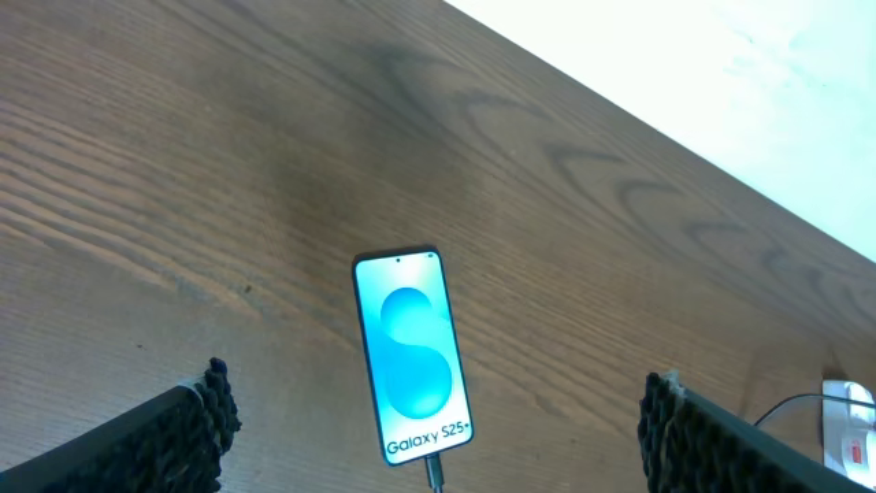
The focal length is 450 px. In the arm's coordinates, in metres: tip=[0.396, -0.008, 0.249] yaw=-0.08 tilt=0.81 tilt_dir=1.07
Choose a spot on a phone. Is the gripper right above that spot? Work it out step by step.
Phone: pixel (403, 300)
Where the gripper would land: (299, 378)
Gap right in the image ≈ 0.073 m
Gap up in the image ≈ 0.061 m
Image right, in the arm's axes = (cos(yaw), sin(yaw)) = (cos(-0.08), sin(-0.08)) = (0.997, -0.080)
Image up, in the arm's axes = (-sin(yaw), cos(yaw)) = (0.080, 0.997)
Move = gap right · image right + gap up · image up = 0.073 · (0.997, -0.080) + 0.061 · (0.080, 0.997) = (0.078, 0.055) m
Goal = tip + move = (0.396, -0.008) + (0.078, 0.055) = (0.474, 0.047) m
Length of the move = √(0.078² + 0.055²) = 0.095 m
Lined up (within 0.02 m)? 0.095 ≥ 0.02, so no
